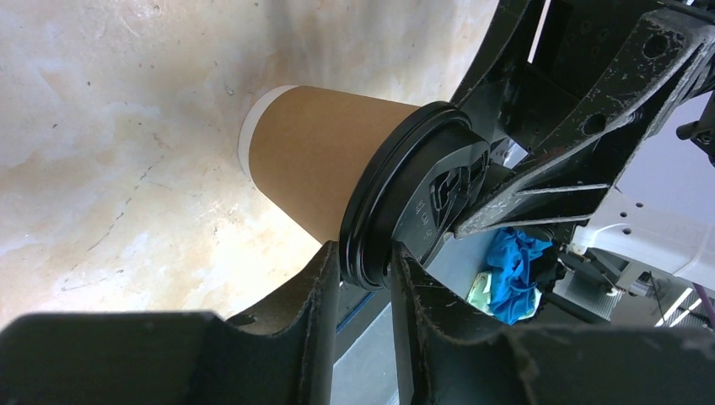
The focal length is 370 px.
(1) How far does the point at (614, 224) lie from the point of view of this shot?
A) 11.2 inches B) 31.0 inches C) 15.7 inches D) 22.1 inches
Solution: C
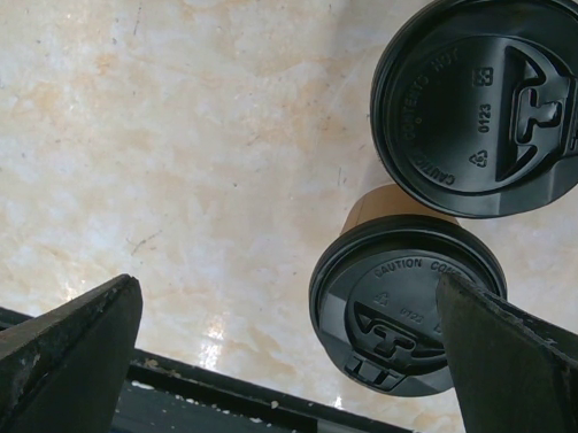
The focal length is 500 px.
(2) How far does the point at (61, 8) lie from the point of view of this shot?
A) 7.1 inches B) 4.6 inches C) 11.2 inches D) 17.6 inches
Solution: C
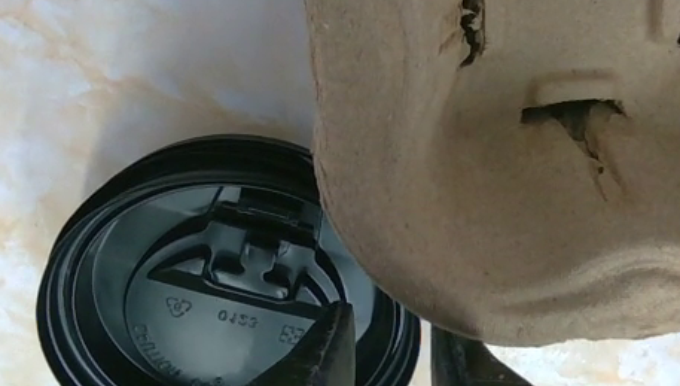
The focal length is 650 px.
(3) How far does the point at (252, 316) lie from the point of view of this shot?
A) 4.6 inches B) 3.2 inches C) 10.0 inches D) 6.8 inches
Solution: D
